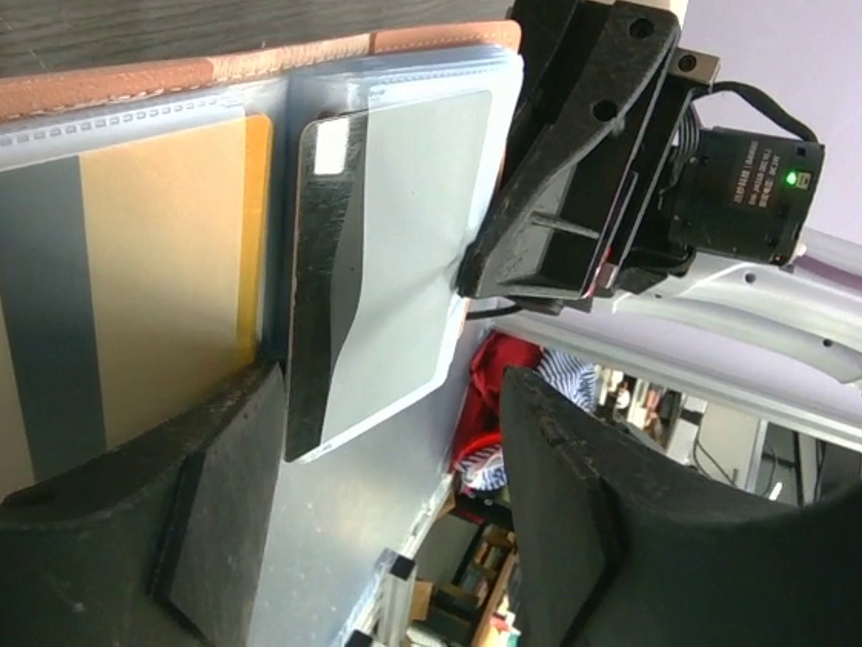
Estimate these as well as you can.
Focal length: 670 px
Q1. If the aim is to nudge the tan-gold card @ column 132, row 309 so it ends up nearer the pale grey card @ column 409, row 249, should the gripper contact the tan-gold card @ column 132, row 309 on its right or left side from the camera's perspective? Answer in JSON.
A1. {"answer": "left"}

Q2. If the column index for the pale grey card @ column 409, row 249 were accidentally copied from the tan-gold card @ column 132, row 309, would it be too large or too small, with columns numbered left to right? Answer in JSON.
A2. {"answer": "too small"}

